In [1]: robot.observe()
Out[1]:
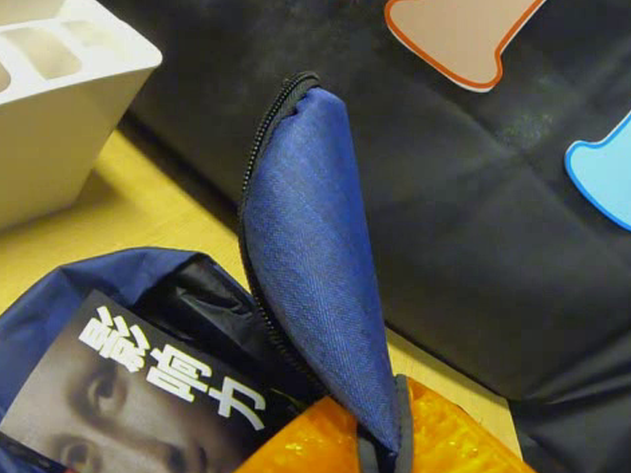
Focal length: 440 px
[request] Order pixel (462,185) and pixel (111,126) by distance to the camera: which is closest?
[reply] Pixel (111,126)
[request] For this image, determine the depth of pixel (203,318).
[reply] 29.9 centimeters
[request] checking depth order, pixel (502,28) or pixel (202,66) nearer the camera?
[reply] Pixel (502,28)
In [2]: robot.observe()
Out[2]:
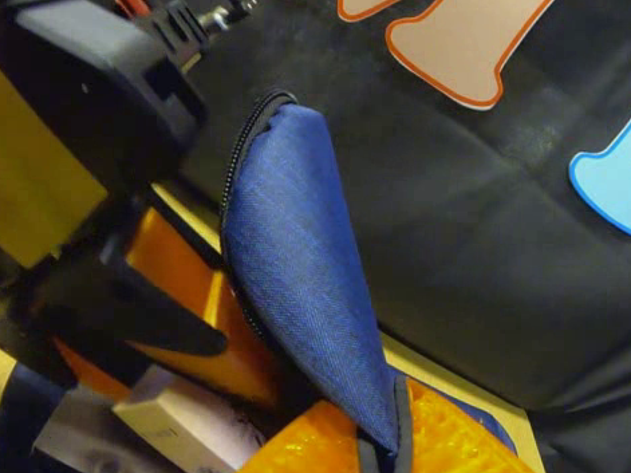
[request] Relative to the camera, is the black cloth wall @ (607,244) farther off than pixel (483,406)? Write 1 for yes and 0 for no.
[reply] 0
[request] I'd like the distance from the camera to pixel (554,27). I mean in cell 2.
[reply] 34.9 centimeters
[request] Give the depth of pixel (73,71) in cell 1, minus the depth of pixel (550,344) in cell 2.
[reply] -24.8 centimeters
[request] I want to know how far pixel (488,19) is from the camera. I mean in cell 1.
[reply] 35.5 centimeters
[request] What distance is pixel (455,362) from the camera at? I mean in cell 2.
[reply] 57.0 centimeters
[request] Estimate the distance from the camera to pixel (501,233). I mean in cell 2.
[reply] 47.2 centimeters
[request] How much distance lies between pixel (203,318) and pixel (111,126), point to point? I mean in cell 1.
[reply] 21.7 centimeters
